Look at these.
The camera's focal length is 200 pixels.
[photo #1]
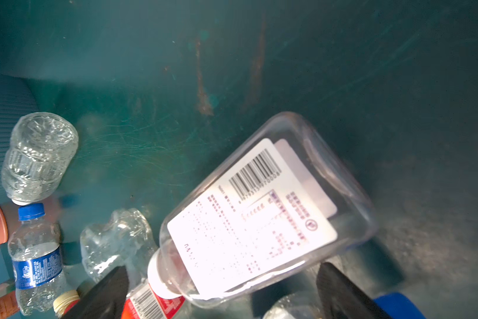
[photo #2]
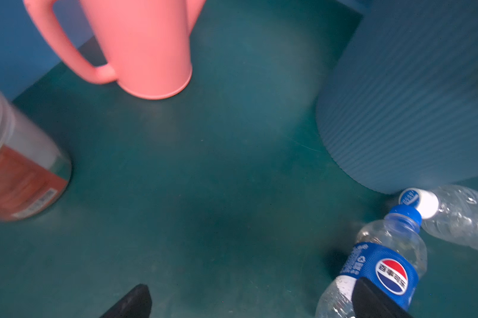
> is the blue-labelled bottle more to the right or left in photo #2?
Right.
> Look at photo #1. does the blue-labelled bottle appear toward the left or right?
Left.
